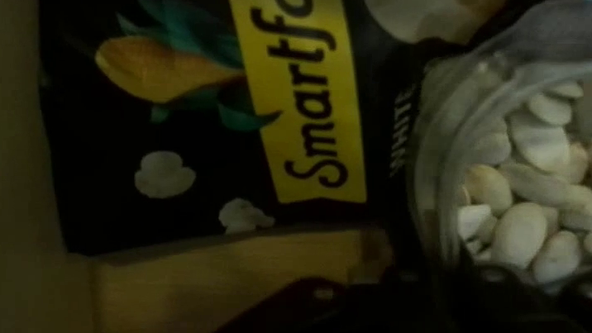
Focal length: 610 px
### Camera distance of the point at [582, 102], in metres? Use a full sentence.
Relative to the camera, the point at [582, 102] sits at a depth of 0.15 m.

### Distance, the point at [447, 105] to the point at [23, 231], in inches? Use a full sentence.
The segment joining the point at [447, 105] and the point at [23, 231] has a length of 4 in.

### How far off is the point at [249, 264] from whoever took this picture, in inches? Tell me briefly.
The point at [249, 264] sits 8 in from the camera.

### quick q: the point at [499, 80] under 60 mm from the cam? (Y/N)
N.

